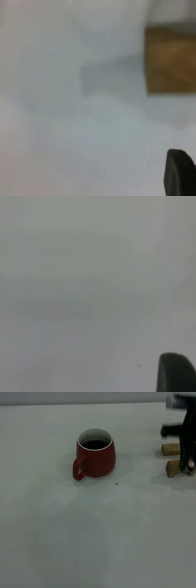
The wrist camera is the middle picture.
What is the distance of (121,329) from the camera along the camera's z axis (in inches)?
19.77

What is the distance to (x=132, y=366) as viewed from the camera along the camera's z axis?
48.5 centimetres

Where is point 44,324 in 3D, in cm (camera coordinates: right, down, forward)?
(-6.5, 3.7, 49.8)

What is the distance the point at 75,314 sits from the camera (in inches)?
19.91

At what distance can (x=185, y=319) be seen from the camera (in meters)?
0.513

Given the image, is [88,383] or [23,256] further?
[23,256]

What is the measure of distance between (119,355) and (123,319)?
0.148 feet

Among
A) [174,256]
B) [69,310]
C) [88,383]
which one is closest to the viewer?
[88,383]

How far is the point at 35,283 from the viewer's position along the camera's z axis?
20.44 inches

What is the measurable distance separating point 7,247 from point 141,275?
0.590ft

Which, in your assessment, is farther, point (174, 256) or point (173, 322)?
point (174, 256)

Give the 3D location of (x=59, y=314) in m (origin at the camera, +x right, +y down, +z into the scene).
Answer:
(-0.048, 0.025, 0.505)

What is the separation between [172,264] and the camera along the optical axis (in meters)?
0.543

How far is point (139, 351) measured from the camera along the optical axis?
493 millimetres

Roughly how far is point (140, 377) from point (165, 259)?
162 mm

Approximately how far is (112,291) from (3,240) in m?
0.162

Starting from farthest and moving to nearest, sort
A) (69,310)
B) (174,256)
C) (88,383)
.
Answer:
(174,256) → (69,310) → (88,383)

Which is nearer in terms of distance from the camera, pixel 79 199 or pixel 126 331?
pixel 126 331

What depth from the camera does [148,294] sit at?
1.717ft

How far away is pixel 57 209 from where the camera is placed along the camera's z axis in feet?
1.860

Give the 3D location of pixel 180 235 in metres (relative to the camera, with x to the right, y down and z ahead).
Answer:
(0.110, -0.079, 0.562)

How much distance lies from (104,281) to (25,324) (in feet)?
0.374

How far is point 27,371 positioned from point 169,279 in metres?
0.211
